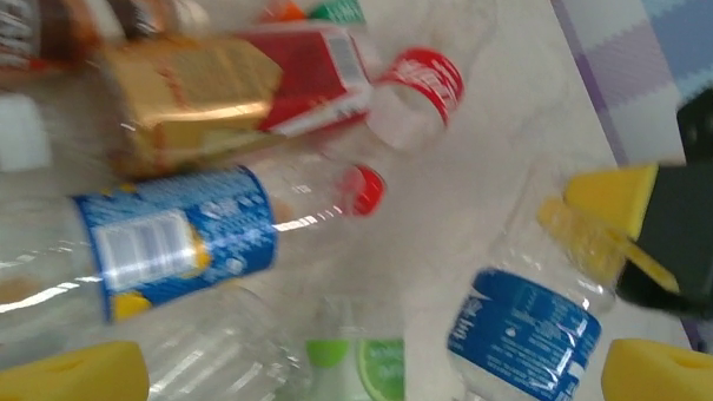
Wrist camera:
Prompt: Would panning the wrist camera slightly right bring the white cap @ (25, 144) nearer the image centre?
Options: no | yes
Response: no

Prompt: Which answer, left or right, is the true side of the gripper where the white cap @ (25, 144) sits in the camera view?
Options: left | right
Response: left

